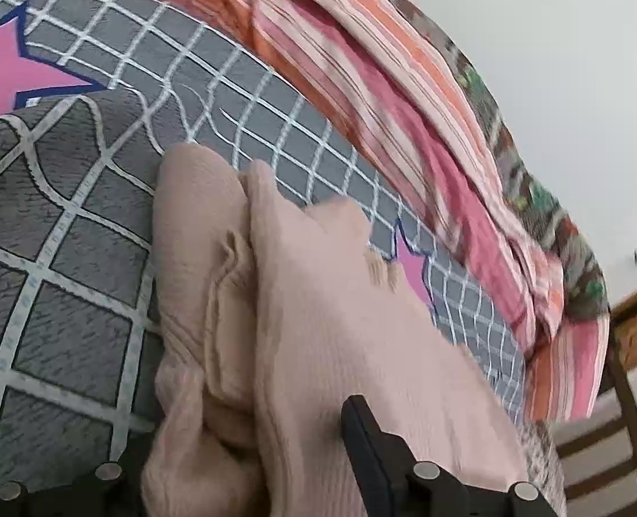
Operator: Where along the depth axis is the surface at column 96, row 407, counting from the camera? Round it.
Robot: 8 cm
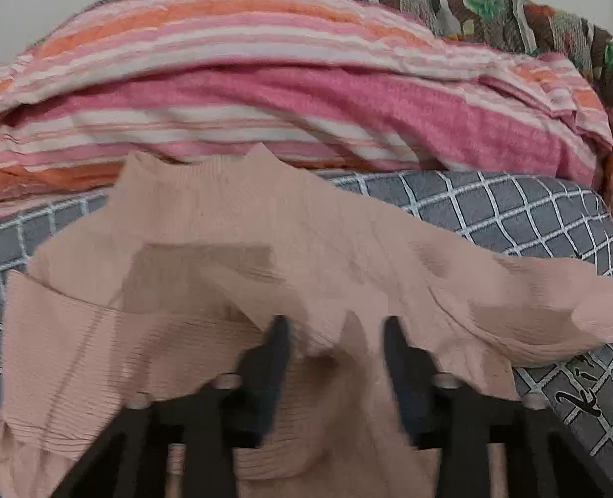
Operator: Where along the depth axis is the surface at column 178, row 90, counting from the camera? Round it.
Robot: 22 cm
